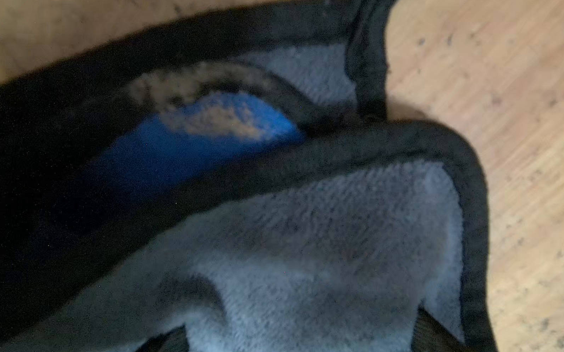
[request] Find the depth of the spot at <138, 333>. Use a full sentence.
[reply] The estimated depth of the spot at <138, 333> from the camera is 3.3 in.
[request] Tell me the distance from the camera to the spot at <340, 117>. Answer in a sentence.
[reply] The camera's distance to the spot at <340, 117> comes out to 2.9 in.
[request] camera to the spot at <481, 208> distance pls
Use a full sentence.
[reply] The spot at <481, 208> appears at a camera distance of 3.0 in.
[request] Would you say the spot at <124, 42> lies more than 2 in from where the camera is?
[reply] yes
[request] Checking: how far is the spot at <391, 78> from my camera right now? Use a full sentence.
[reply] The photo places the spot at <391, 78> at a depth of 2.7 in.
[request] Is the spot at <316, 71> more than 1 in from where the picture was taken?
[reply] yes
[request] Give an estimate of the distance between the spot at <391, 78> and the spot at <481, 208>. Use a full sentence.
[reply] The actual distance between the spot at <391, 78> and the spot at <481, 208> is close to 2.0 in.
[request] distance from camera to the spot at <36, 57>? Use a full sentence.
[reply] The camera sees the spot at <36, 57> at a depth of 3.0 in.
